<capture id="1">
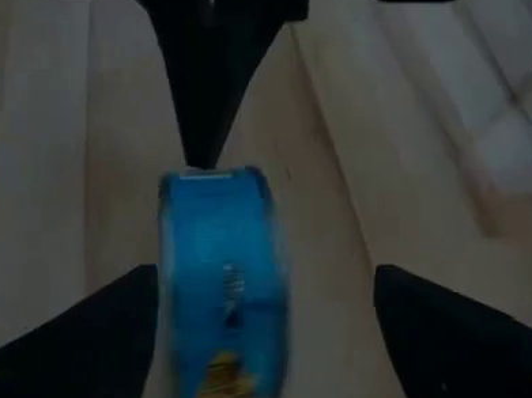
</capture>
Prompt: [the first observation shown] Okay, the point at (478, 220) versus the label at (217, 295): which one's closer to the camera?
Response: The label at (217, 295)

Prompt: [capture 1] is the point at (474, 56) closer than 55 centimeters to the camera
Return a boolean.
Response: True

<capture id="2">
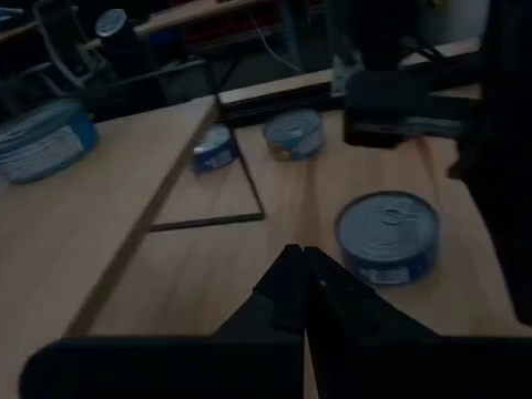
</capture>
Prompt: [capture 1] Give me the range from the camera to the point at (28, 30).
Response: ~26.2 centimeters

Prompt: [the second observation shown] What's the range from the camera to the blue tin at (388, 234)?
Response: ~28.9 centimeters

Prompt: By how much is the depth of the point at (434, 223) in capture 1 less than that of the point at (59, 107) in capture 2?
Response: 5.9 centimeters

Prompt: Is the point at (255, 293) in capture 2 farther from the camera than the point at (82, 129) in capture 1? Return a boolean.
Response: False

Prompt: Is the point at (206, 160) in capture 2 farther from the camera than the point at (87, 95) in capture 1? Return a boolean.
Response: True

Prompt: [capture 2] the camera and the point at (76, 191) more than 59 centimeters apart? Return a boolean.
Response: False

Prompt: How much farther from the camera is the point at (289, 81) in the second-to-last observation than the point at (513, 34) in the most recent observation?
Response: 13.5 centimeters

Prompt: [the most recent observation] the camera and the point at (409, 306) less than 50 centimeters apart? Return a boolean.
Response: True

